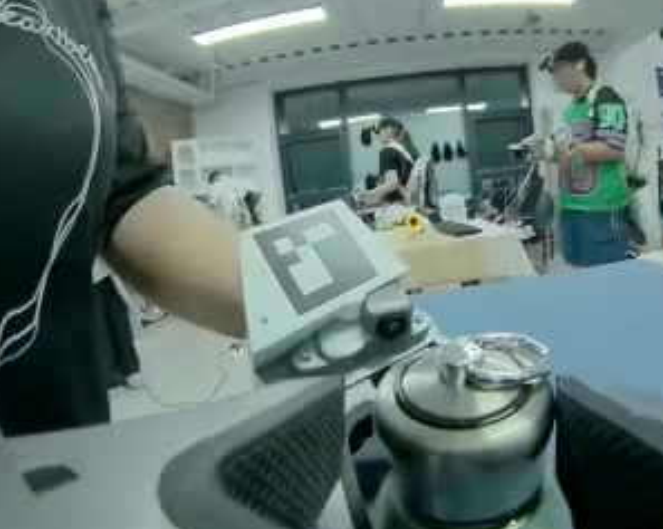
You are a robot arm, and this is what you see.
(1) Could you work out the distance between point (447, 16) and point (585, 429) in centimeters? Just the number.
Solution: 405
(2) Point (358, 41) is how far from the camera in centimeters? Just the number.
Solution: 354
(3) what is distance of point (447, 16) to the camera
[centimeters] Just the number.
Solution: 288
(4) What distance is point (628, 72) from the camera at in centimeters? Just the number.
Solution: 279
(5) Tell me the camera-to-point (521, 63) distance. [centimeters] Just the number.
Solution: 338
